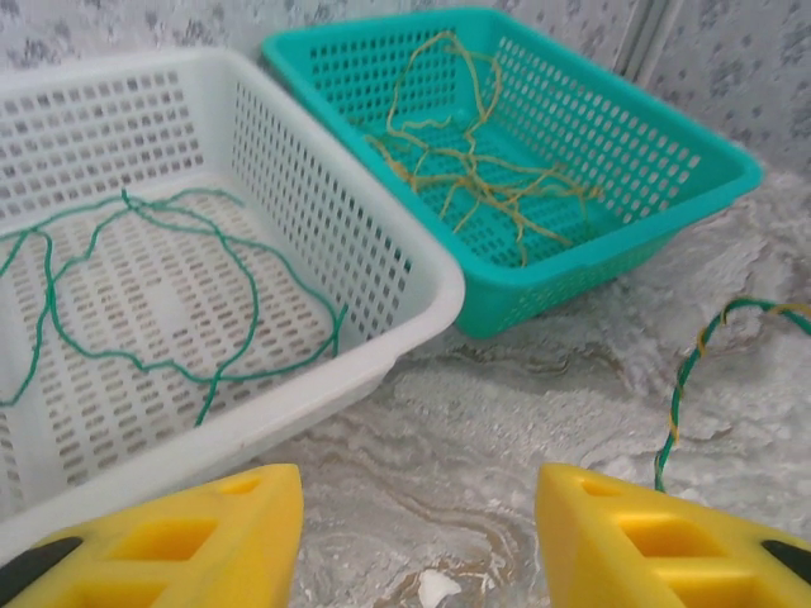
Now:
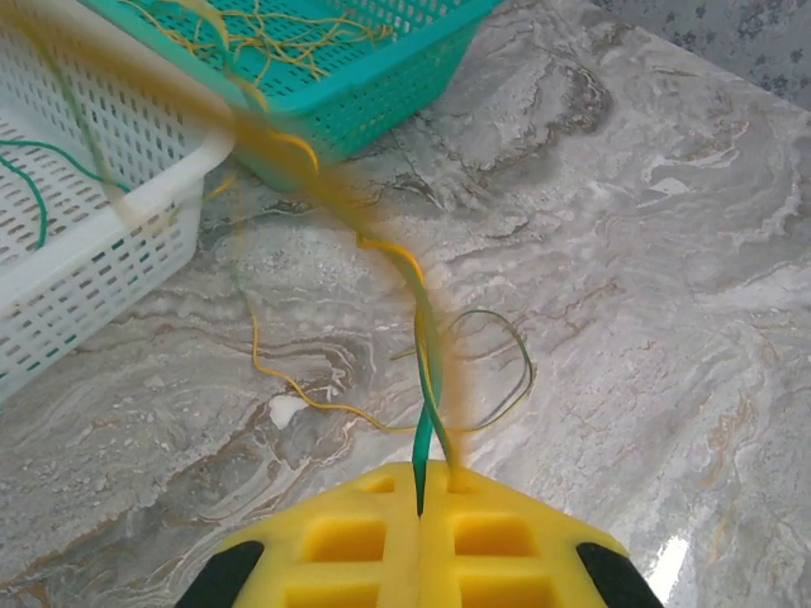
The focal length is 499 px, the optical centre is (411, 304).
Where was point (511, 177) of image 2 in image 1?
[713, 370]
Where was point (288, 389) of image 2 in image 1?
[441, 565]
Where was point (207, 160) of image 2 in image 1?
[431, 327]
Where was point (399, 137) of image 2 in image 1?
[593, 301]
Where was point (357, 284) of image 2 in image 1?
[531, 458]
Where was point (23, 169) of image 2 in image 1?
[249, 267]
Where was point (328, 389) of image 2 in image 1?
[484, 578]
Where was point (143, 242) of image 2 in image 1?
hidden
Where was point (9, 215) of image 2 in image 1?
[228, 309]
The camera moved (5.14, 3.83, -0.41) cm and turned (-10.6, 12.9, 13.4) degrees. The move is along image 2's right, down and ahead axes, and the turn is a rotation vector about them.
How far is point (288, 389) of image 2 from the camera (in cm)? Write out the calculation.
Match in image 1: (441, 565)
Lens distortion: small
With the camera's turn undone = (441, 565) rotated by (10.6, -12.9, -13.4) degrees = (376, 457)
Shift in x = 376 − 288 = 88 px
Pixels from centre = 376 − 411 = -35 px
Depth = (focal length × move right − pixels from centre × move ahead) ÷ shift = (499 × 5.14 − (-35) × (-0.41)) ÷ 88 = (2564.86 − 14.35) ÷ 88 = 2550.51 ÷ 88 = 29.0 cm
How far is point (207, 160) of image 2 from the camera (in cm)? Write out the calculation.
Match in image 1: (431, 327)
Lens distortion: small
With the camera's turn undone = (431, 327) rotated by (10.6, -12.9, -13.4) degrees = (312, 242)
Shift in x = 312 − 207 = 105 px
Pixels from centre = 312 − 411 = -99 px
Depth = (focal length × move right − pixels from centre × move ahead) ÷ shift = (499 × 5.14 − (-99) × (-0.41)) ÷ 105 = (2564.86 − 40.59) ÷ 105 = 2524.27 ÷ 105 = 24.0 cm
